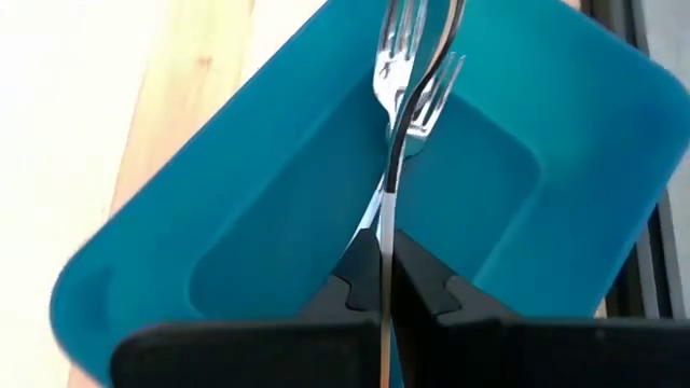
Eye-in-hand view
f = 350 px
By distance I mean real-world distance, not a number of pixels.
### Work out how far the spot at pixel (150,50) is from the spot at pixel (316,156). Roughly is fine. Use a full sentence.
The actual distance between the spot at pixel (150,50) and the spot at pixel (316,156) is close to 104 mm.

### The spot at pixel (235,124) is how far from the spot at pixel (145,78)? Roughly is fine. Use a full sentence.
A straight line from the spot at pixel (145,78) to the spot at pixel (235,124) would be 89 mm long.

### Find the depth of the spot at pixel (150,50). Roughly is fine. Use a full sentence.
From the viewpoint of this photo, the spot at pixel (150,50) is 180 mm away.

